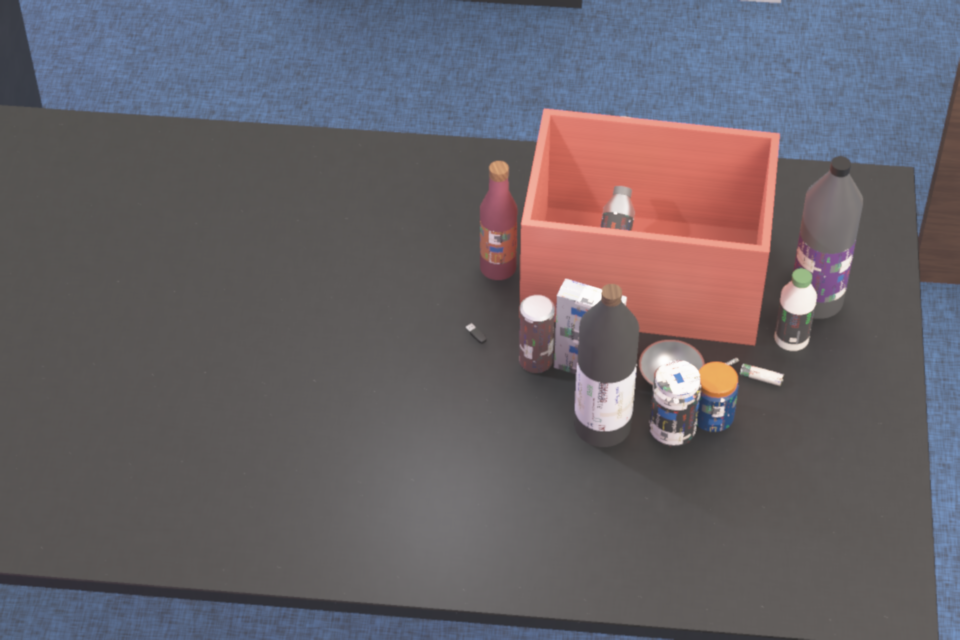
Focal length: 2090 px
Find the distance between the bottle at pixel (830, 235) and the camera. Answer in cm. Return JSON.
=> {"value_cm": 323}
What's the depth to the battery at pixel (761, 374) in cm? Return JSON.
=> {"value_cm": 328}
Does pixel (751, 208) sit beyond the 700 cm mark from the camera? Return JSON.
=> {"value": false}
